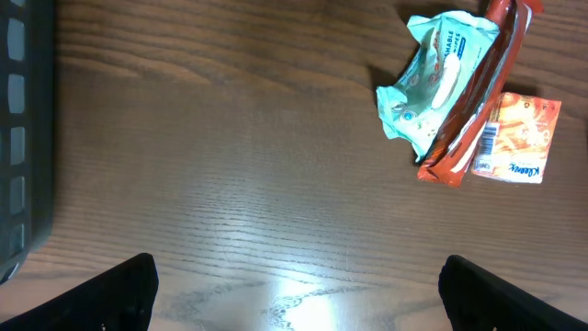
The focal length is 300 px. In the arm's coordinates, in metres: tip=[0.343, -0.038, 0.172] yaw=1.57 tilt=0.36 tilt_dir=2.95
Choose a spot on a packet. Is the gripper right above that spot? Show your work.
Packet: pixel (517, 134)
Going straight down, the gripper lands at: (281, 182)
Error right in the image ≈ 0.199 m
Error up in the image ≈ 0.046 m
Image right, in the arm's axes = (cos(yaw), sin(yaw)) = (cos(1.57), sin(1.57)) = (0.001, 1.000)
Image up, in the arm's axes = (-sin(yaw), cos(yaw)) = (-1.000, 0.001)
Move = error right × image right + error up × image up = 0.199 × (0.001, 1.000) + 0.046 × (-1.000, 0.001) = (-0.046, 0.199) m
New position = tip + move = (0.343, -0.038) + (-0.046, 0.199) = (0.297, 0.161) m
Distance to move = √((-0.046)² + 0.199²) = 0.204 m
Lined up (within 0.02 m)? 0.204 ≥ 0.02, so no
